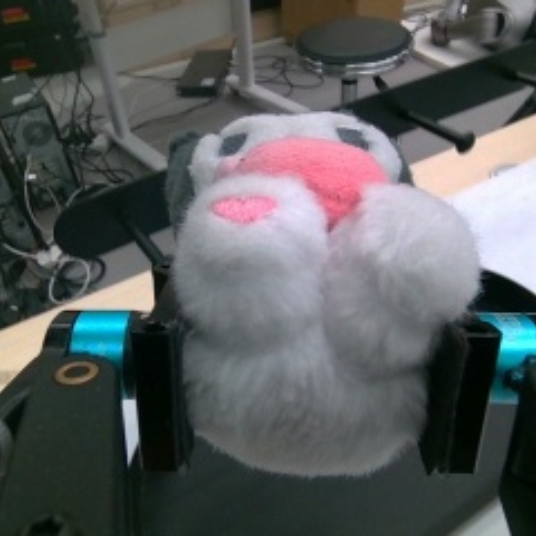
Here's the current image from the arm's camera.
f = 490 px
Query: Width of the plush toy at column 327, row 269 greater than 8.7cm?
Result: No.
